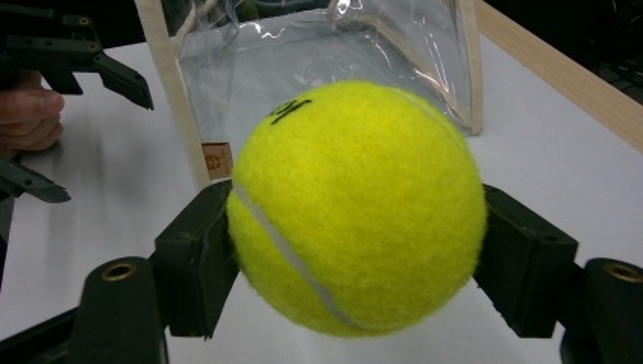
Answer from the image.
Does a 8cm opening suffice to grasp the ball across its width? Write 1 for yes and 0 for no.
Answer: 1
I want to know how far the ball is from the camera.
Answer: 6.5cm.
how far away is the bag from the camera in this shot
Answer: 36.5cm.
